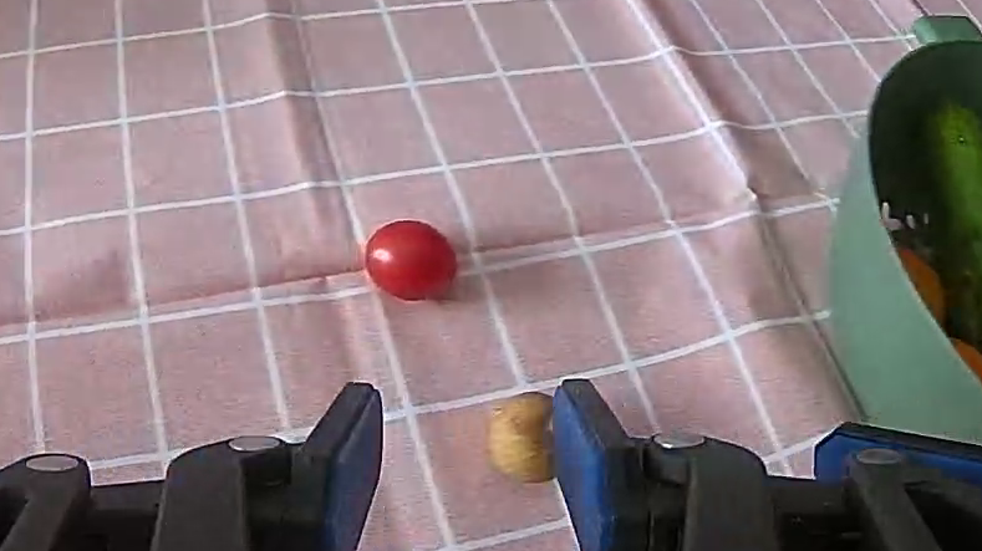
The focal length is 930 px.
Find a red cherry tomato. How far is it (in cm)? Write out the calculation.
Location: (411, 258)
Opposite edges: (364, 261), (457, 261)
Size in pixels = 457 - 364 = 93 px
Real size ≈ 3.0 cm
Distance = focal length × real size / size in pixels = 930 × 3.0 / 93 = 30.0 cm
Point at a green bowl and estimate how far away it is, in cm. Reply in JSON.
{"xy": [900, 149], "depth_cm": 33.0}
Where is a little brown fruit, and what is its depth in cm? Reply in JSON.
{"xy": [520, 438], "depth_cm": 25.8}
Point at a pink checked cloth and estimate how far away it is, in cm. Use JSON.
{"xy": [215, 50], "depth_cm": 36.5}
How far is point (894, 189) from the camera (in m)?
0.349
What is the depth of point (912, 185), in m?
0.341
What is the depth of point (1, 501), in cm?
8.3
